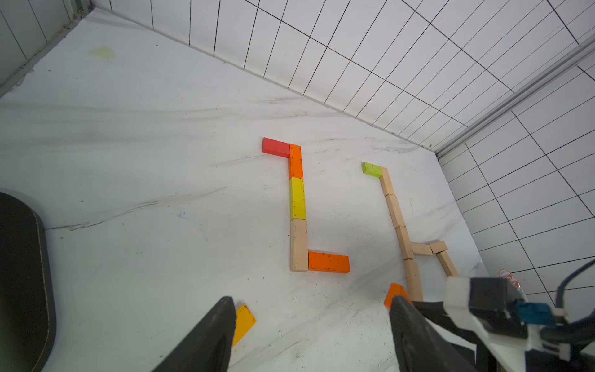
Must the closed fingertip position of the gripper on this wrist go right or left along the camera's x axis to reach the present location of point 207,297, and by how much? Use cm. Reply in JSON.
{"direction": "left", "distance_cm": 13.9}

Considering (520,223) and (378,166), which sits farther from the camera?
(520,223)

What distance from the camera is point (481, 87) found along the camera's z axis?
0.670 m

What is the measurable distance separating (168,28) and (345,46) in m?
0.431

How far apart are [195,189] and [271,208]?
5.29 inches

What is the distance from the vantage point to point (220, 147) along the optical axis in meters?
0.410

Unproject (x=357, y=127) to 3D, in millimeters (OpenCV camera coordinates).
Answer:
(162, -181, 685)

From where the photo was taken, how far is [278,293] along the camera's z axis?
33.6 centimetres

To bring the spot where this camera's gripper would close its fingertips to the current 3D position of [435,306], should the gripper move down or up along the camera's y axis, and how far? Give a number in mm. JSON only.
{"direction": "down", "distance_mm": 84}

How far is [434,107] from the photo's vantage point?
72.3 centimetres

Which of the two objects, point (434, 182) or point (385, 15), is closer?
point (385, 15)

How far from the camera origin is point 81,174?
0.287 metres

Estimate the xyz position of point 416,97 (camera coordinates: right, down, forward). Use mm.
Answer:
(355, -275, 687)

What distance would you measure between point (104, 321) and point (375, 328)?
0.398 m

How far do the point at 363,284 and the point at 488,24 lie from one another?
26.28 inches

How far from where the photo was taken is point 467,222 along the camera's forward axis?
0.794 meters

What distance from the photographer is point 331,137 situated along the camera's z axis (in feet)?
1.957

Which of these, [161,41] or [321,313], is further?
[161,41]

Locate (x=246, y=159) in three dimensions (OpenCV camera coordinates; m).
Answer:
(-0.125, -0.052, 0.425)

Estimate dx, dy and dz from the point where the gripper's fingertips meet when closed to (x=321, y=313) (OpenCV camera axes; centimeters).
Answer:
(2.2, 15.0, 25.7)

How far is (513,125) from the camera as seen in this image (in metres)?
0.714

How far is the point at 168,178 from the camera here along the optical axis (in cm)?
33.7

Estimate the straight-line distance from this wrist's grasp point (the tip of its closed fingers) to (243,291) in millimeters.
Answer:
258

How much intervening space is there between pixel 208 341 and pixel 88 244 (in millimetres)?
302

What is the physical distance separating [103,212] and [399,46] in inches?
27.44

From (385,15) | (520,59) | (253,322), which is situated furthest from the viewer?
(520,59)

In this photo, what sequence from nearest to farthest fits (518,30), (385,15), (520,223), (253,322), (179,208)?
(253,322) < (179,208) < (385,15) < (518,30) < (520,223)
